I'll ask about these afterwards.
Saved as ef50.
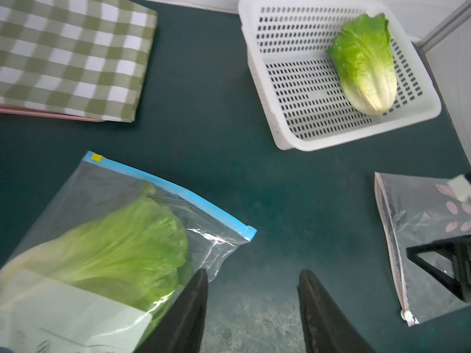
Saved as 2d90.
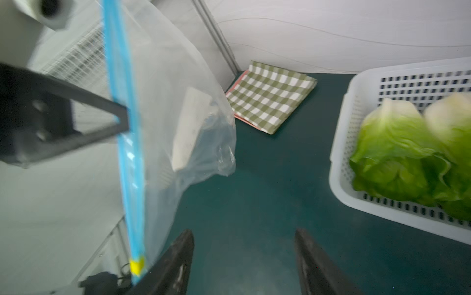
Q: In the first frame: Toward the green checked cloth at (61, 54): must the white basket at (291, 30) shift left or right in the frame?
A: Left
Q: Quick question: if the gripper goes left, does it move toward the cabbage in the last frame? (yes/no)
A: No
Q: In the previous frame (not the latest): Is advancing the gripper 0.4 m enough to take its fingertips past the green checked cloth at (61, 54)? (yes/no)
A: Yes
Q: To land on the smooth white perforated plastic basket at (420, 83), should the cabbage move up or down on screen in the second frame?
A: Up
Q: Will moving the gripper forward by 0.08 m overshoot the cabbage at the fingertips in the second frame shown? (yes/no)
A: No
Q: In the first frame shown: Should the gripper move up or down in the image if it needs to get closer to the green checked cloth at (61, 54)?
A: Up
